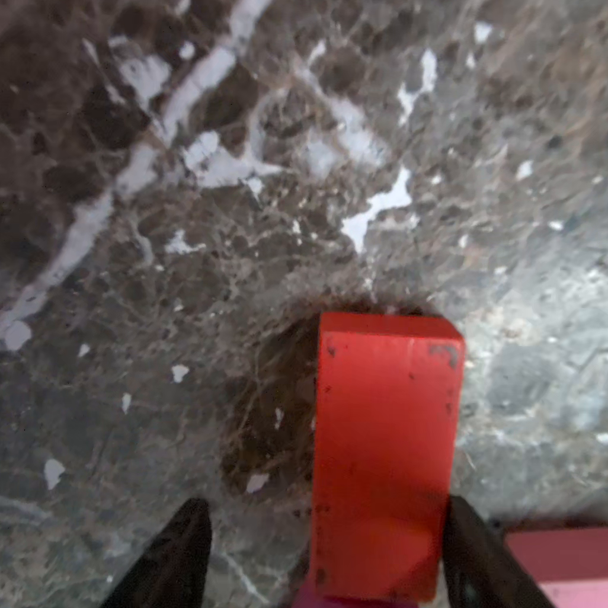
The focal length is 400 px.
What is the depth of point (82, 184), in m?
0.092
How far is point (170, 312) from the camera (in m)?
0.097
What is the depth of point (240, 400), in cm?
10.1
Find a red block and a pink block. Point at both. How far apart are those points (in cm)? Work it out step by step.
Red block: at (389, 373), depth ≈ 8.2 cm
Pink block: at (595, 578), depth ≈ 9.0 cm
Gap across the image ≈ 6.6 cm
Depth gap = 9.0 − 8.2 = 0.8 cm
Straight-line distance = √(gap across the image² + depth gap²) = √(6.6² + 0.8²) = 6.6 cm
